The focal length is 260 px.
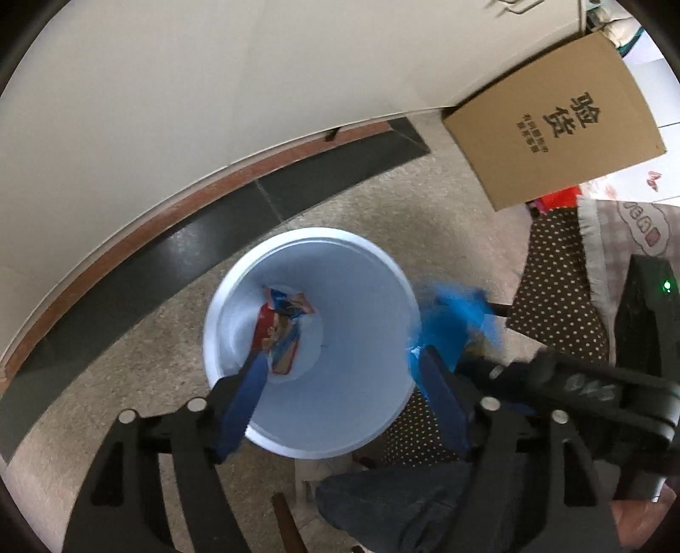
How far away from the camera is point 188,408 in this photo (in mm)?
70

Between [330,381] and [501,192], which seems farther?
[501,192]

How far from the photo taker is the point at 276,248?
0.253 meters

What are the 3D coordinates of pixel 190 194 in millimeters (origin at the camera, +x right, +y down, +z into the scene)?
(-287, -170, 414)

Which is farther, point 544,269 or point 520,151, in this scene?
point 520,151

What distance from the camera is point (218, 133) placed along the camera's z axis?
29.6 cm

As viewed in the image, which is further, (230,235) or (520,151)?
(520,151)

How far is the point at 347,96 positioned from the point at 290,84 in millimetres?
166

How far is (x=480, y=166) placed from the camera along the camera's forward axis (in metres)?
0.848

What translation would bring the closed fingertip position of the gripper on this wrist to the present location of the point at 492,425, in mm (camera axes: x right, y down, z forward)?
(45, 7, -71)

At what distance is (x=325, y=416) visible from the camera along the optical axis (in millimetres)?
319

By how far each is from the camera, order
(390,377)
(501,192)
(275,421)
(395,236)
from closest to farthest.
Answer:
(275,421) < (390,377) < (395,236) < (501,192)

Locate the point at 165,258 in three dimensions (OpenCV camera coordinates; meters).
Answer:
(-0.333, -0.049, 0.412)

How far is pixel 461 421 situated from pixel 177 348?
1.596ft

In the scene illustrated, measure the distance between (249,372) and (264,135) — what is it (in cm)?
42.7

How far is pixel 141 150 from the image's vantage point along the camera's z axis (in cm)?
20.9

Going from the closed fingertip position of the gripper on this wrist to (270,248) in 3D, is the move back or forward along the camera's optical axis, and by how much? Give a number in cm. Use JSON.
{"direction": "forward", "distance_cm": 11.2}

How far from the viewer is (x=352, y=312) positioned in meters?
0.415

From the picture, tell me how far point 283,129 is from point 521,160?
2.704 feet

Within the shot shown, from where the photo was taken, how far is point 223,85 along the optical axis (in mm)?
208

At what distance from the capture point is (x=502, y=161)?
2.493 ft

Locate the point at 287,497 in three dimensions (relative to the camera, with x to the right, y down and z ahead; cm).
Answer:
(-12.5, 49.3, 44.5)

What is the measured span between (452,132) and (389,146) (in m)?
0.392

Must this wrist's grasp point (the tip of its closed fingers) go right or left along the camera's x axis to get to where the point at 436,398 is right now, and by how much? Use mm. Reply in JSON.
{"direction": "right", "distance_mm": 37}

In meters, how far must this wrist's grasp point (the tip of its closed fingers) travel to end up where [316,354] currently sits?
0.390

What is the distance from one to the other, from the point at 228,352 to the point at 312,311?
0.576ft

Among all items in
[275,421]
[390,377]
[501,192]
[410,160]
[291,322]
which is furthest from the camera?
[501,192]
